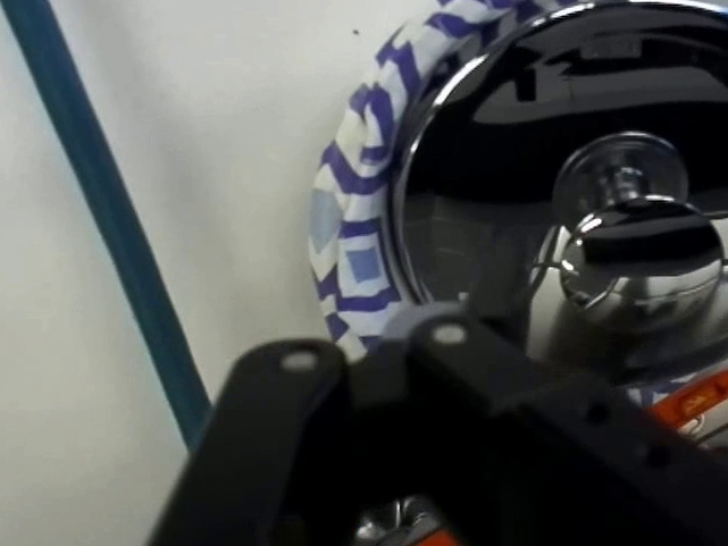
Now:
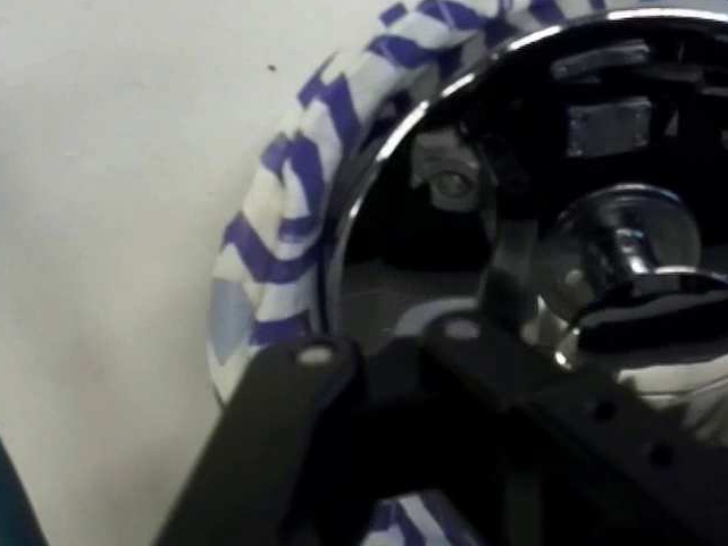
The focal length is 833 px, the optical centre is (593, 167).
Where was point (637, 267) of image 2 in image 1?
[633, 197]
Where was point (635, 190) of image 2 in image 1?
[636, 136]
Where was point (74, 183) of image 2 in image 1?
[212, 115]
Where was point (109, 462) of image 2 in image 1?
[232, 324]
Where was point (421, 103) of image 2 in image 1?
[467, 64]
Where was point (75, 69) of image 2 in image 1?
[215, 31]
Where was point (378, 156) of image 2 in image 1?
[434, 102]
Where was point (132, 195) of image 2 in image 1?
[253, 126]
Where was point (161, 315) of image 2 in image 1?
[271, 216]
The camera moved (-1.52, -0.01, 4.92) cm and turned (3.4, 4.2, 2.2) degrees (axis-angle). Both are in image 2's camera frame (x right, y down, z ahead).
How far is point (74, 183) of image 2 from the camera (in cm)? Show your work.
Match in image 1: (212, 115)
Lens distortion: small
With the camera's turn undone = (212, 115) rotated by (-3.4, -4.2, -2.2) degrees = (135, 180)
Disparity in x = 135 - 74 = 61 px
Pixels from centre = 135 - 593 = -458 px
Depth = (focal length * move right - pixels from centre * move ahead) / disparity = (833 * (-1.52) - (-458) * 4.92) / 61 = (-1266.16 - (-2253.36)) / 61 = 987.2 / 61 = 16.2 cm
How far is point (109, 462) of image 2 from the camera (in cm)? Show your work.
Match in image 1: (232, 324)
Lens distortion: small
With the camera's turn undone = (232, 324) rotated by (-3.4, -4.2, -2.2) degrees = (159, 398)
Disparity in y = 398 - 462 = -64 px
Pixels from centre = 398 - 167 = 231 px
Depth = (focal length * move down - pixels from centre * move ahead) / disparity = (833 * (-0.01) - 231 * 4.92) / (-64) = (-8.33 - 1136.52) / (-64) = -1144.85 / (-64) = 17.9 cm
